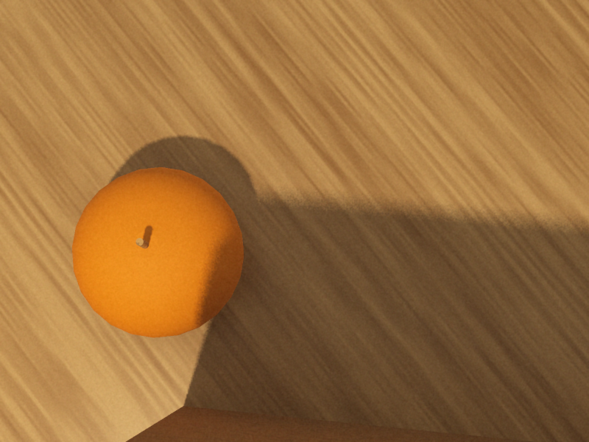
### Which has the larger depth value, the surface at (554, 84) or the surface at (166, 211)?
surface at (554, 84)

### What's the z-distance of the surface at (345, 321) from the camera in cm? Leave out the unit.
34.9

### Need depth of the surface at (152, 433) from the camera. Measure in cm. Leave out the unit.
25.6

